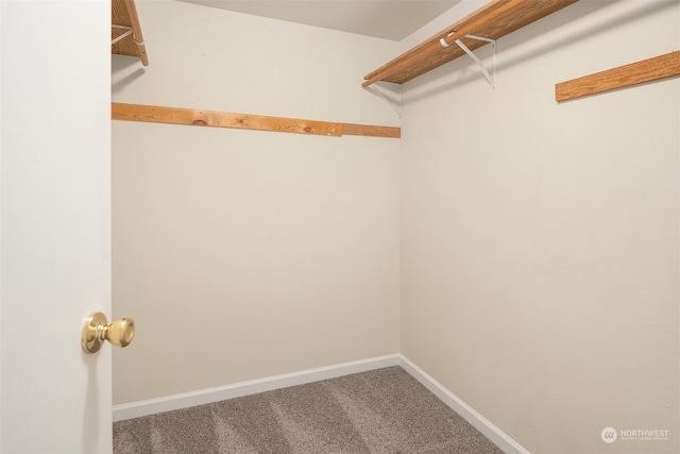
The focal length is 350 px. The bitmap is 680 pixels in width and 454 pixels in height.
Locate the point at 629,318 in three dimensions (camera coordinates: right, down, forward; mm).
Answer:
(1164, 367, 1399)

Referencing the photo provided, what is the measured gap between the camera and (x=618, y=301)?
143 cm

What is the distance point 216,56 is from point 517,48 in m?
1.86

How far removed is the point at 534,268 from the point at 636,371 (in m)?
0.57

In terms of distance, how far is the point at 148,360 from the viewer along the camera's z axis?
2.27 meters

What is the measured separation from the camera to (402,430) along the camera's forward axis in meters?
2.11

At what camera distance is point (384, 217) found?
2.87m

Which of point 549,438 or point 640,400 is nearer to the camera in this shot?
point 640,400

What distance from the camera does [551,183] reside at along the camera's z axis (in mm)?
1686

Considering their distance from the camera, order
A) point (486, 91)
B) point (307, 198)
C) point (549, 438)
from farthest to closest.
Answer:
1. point (307, 198)
2. point (486, 91)
3. point (549, 438)

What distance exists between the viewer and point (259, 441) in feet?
6.58

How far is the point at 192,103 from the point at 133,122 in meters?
0.38

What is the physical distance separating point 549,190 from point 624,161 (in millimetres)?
330

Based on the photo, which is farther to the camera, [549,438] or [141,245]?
[141,245]

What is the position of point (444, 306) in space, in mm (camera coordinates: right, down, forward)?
(731, 557, 2434)

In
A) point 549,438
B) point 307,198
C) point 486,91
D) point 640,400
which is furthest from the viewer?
point 307,198

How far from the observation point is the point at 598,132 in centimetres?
149

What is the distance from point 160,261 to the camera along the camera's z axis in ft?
7.50

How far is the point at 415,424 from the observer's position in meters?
2.15

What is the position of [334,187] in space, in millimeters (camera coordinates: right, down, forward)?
(-45, -305, 2697)

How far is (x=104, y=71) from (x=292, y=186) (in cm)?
190

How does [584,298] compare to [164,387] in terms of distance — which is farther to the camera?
[164,387]

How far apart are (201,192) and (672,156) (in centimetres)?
241
